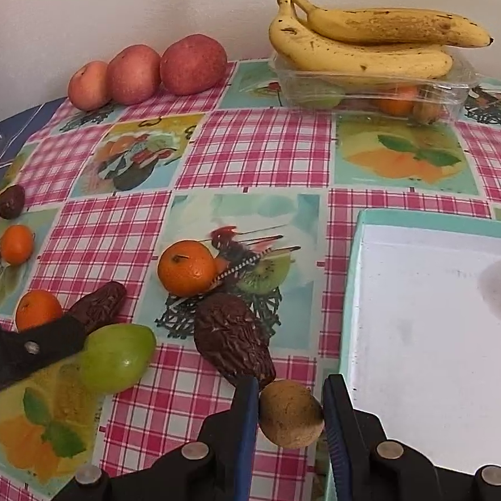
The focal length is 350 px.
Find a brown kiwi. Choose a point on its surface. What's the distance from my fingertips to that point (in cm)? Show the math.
Where the fingertips would meet: at (289, 391), depth ≈ 12.9 cm
Brown kiwi: at (291, 414), depth ≈ 11.7 cm
Forward = object depth − fingertip depth = 11.7 − 12.9 = -1.2 cm
Right of the fingertips ≈ 0.1 cm
Down from the fingertips ≈ 0.5 cm
Distance = √(forward² + right² + down²) = √((-1.2)² + 0.1² + 0.5²) = 1.3 cm
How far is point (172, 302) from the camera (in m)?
0.217
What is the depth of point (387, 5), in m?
0.286
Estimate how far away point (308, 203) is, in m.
0.239
